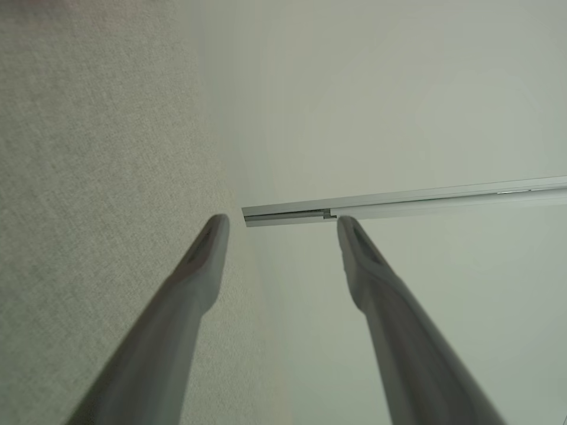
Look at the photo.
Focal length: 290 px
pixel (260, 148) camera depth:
70.6 centimetres.
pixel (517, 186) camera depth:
65.1 centimetres.
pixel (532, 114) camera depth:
58.3 centimetres.
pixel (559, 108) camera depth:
57.0 centimetres.
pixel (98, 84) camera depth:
17.9 centimetres.
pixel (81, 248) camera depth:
16.0 centimetres.
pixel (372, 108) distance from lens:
62.9 centimetres.
